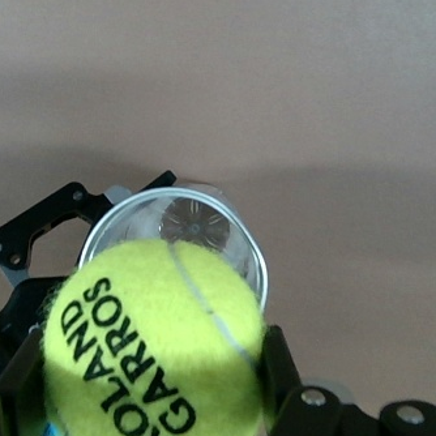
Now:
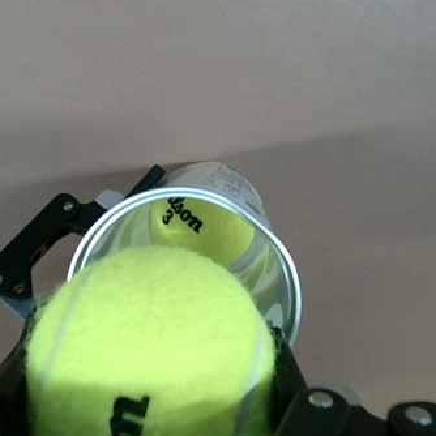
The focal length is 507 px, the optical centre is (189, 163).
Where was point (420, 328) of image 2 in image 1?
[387, 399]
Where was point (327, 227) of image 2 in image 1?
[320, 293]
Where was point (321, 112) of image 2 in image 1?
[336, 194]
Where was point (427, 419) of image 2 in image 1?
on the gripper
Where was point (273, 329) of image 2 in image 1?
on the gripper
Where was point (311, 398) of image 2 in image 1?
on the gripper
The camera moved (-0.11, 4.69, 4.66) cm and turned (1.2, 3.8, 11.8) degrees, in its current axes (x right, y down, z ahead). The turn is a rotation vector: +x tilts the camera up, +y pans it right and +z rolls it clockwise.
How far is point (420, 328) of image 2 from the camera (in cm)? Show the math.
Same point in image 1: (387, 399)
Lens distortion: small
With the camera's turn undone = (387, 399) rotated by (-1.2, -3.8, -11.8) degrees = (395, 364)
Disparity in y = 364 - 328 = 36 px
Pixels from centre = 364 - 163 = 201 px
Depth = (focal length × move down - pixels from centre × move ahead) / disparity = (507 × 4.69 - 201 × 4.66) / 36 = (2377.83 - 936.66) / 36 = 1441.17 / 36 = 40.0 cm
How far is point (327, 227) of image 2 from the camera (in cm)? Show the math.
Same point in image 1: (320, 293)
Lens distortion: small
With the camera's turn undone = (320, 293) rotated by (-1.2, -3.8, -11.8) degrees = (310, 276)
Disparity in y = 276 - 227 = 49 px
Pixels from centre = 276 - 163 = 113 px
Depth = (focal length × move down - pixels from centre × move ahead) / disparity = (507 × 4.69 - 113 × 4.66) / 49 = (2377.83 - 526.58) / 49 = 1851.25 / 49 = 37.8 cm
